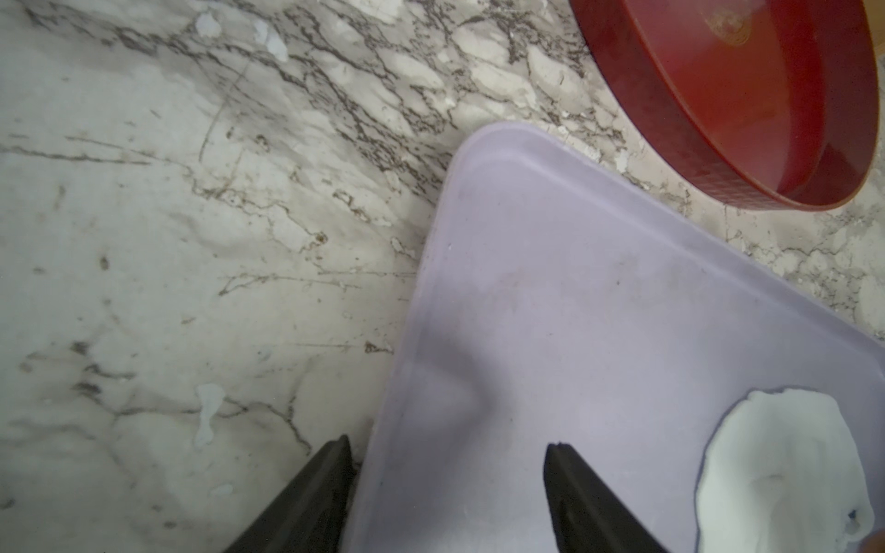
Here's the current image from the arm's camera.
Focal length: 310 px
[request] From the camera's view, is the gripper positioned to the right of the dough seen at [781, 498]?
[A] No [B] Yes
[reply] A
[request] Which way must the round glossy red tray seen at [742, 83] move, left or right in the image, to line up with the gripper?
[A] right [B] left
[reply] B
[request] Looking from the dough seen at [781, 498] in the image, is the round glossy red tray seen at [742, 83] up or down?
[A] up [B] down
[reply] A
